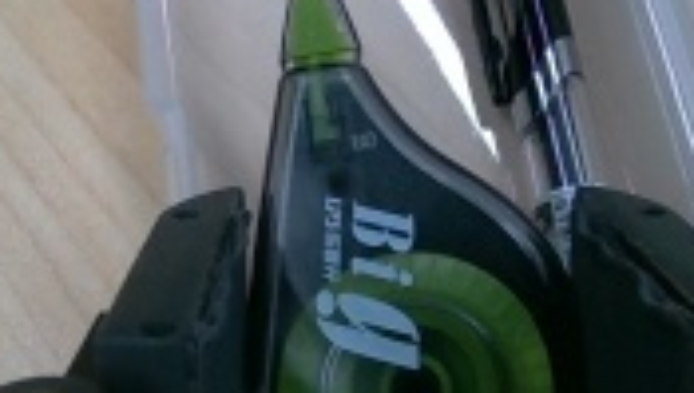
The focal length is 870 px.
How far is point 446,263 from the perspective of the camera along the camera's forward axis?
0.086 meters

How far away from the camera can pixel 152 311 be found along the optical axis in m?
0.073

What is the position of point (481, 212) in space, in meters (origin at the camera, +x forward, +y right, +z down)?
(0.087, 0.013, 0.002)

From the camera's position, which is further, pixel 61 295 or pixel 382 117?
pixel 61 295

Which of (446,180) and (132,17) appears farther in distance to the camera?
(132,17)

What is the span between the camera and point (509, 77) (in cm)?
13.7

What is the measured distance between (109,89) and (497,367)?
8.2 centimetres

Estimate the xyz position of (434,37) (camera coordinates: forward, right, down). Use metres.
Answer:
(0.142, 0.014, -0.026)

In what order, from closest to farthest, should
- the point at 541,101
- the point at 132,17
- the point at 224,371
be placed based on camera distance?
the point at 224,371, the point at 541,101, the point at 132,17

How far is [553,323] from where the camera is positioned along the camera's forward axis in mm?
86

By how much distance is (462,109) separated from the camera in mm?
138

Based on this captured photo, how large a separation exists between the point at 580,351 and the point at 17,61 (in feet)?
0.325

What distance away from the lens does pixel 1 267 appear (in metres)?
0.127

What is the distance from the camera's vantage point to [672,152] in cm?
13.7

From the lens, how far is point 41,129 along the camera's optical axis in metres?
0.134

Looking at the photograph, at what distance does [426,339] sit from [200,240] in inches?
0.95

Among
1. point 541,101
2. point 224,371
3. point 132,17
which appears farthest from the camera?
point 132,17

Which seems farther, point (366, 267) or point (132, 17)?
point (132, 17)

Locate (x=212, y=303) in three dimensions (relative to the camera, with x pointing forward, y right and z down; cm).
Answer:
(7.7, -1.2, 1.0)

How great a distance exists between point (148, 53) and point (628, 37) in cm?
7.9

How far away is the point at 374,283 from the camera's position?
0.281 ft

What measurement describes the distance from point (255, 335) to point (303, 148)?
0.020m
